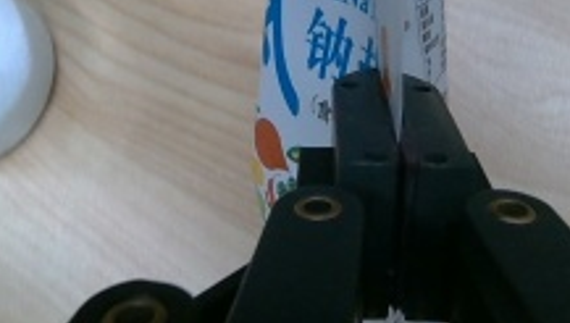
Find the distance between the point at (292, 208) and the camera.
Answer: 73 mm or so.
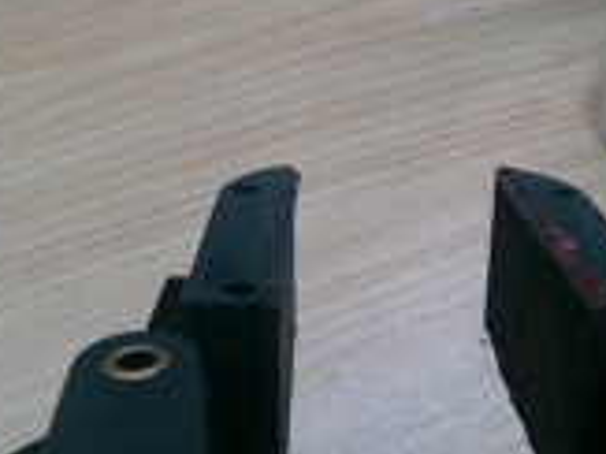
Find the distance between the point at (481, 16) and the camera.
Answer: 254 mm or so.
